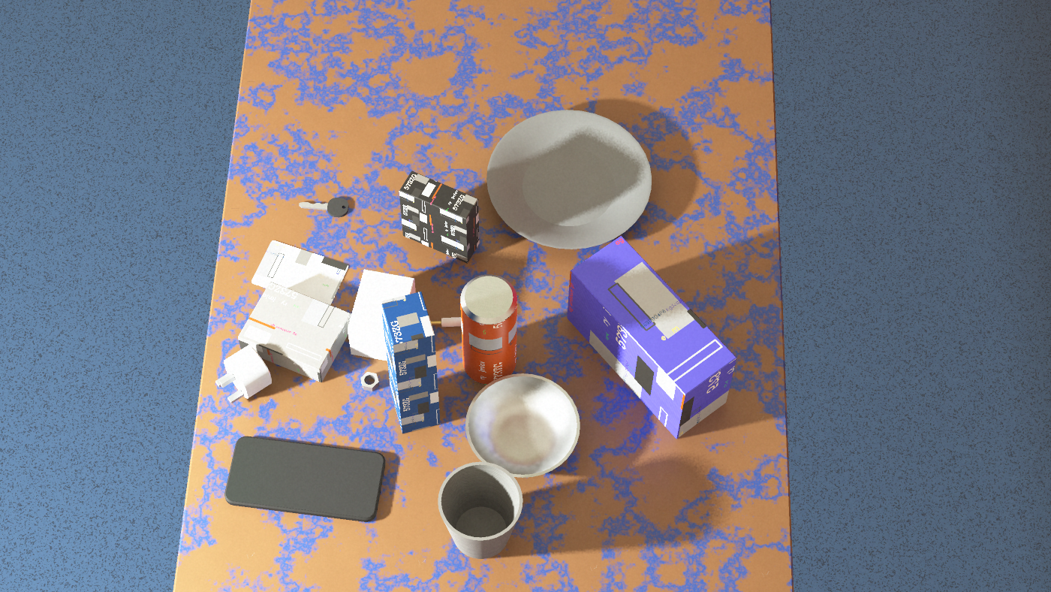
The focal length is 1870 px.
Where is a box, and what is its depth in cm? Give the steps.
Position in the image: (439, 216)
Edges: (400, 200), (478, 233)
Size in pixels = √((478 - 400)² + (233 - 200)²) = 85 px
Real size ≈ 8.5 cm
Depth = focal length × real size / size in pixels = 1870 × 8.5 / 85 = 187.0 cm
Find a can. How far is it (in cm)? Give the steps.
Position in the image: (489, 328)
Edges: (462, 329), (516, 329)
Size in pixels = 516 - 462 = 54 px
Real size ≈ 5.1 cm
Depth = focal length × real size / size in pixels = 1870 × 5.1 / 54 = 176.6 cm
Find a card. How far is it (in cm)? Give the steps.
Position in the image: (300, 272)
Edges: (261, 261), (339, 286)
Size in pixels = √((339 - 261)² + (286 - 261)²) = 82 px
Real size ≈ 8.5 cm
Depth = focal length × real size / size in pixels = 1870 × 8.5 / 82 = 193.8 cm
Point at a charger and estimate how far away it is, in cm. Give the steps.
Position in the image: (245, 373)
Edges: (230, 357), (253, 394)
Size in pixels = √((253 - 230)² + (394 - 357)²) = 44 px
Real size ≈ 4.2 cm
Depth = focal length × real size / size in pixels = 1870 × 4.2 / 44 = 178.5 cm
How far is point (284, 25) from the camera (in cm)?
205.5
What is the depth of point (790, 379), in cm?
277.9
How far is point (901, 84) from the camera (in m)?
3.043
